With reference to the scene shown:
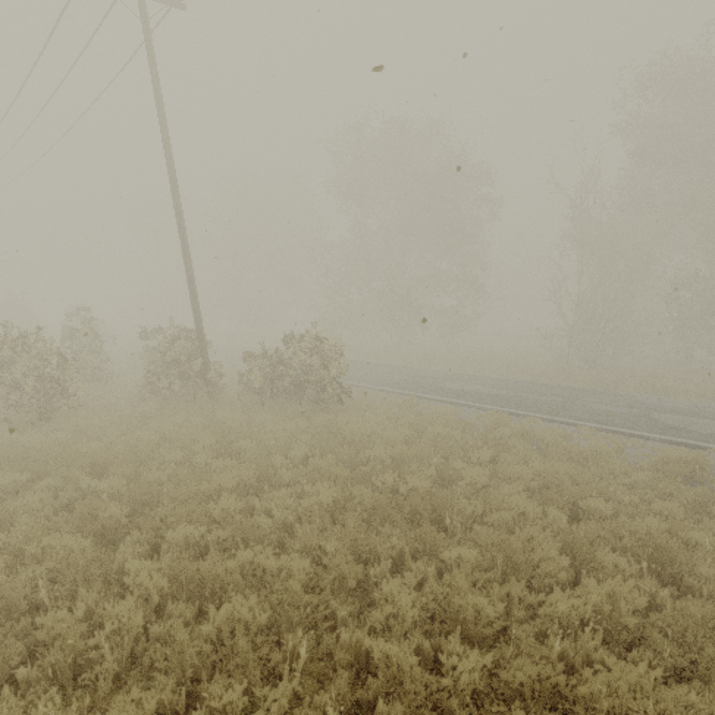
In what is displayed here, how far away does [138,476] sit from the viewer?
9092mm

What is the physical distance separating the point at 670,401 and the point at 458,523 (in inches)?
588

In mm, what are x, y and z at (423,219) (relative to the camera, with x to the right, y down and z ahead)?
(4069, -8588, 30973)

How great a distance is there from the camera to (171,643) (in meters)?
4.33

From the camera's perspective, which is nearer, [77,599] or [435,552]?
[77,599]

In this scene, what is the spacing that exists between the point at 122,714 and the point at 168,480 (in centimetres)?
653

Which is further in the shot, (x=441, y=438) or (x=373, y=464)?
(x=441, y=438)

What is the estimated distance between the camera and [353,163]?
106 feet

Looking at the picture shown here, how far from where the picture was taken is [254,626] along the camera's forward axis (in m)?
4.59

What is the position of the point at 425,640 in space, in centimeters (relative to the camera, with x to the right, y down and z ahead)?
(71, 303, 481)

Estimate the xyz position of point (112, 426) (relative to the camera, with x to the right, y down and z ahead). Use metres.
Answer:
(-6.82, 1.93, 12.54)

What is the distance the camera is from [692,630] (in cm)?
496

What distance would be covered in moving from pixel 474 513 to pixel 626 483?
4.55 m

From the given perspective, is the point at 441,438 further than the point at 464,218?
No

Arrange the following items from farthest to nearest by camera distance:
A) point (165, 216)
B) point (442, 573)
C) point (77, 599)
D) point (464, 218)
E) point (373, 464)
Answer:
point (165, 216)
point (464, 218)
point (373, 464)
point (442, 573)
point (77, 599)

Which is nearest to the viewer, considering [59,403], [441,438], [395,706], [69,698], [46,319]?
[395,706]

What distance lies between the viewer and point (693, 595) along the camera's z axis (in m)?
6.16

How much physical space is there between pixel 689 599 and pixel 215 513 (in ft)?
20.8

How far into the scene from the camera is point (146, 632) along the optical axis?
501 cm

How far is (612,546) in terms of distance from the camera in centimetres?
702

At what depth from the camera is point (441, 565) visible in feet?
20.8
